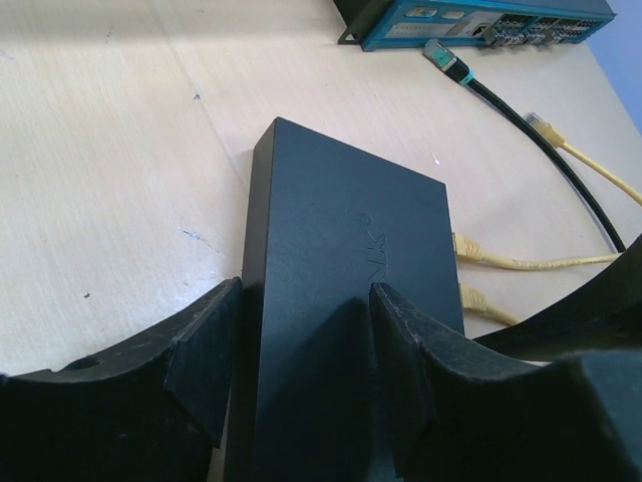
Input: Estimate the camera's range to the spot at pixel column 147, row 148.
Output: 15.4cm.
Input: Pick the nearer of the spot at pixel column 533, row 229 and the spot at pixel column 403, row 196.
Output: The spot at pixel column 403, row 196.
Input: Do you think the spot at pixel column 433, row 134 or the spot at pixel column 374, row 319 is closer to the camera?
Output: The spot at pixel column 374, row 319.
